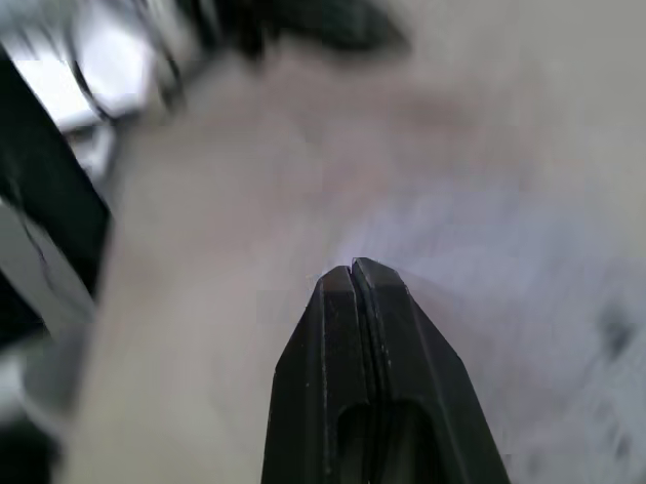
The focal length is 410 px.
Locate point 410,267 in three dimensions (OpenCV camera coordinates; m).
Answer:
(0.024, 0.007, 0.110)

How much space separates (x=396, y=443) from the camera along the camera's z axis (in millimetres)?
59

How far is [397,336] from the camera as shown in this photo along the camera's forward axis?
6.5 cm

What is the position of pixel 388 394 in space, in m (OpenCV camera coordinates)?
(0.009, 0.021, 0.056)

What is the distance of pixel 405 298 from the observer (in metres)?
0.075

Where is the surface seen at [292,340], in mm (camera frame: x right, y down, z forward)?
(-5, 17, 71)

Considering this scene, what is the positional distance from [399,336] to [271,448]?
2.5 cm

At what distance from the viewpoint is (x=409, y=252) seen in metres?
0.116

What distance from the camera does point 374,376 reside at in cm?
6.1

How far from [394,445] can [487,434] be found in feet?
0.043

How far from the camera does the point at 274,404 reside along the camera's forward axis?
0.062 m

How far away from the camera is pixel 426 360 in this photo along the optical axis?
6.3 centimetres

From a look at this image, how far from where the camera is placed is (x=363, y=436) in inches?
2.35

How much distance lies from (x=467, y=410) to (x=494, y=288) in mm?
47

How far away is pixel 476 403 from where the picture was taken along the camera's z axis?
0.061 metres
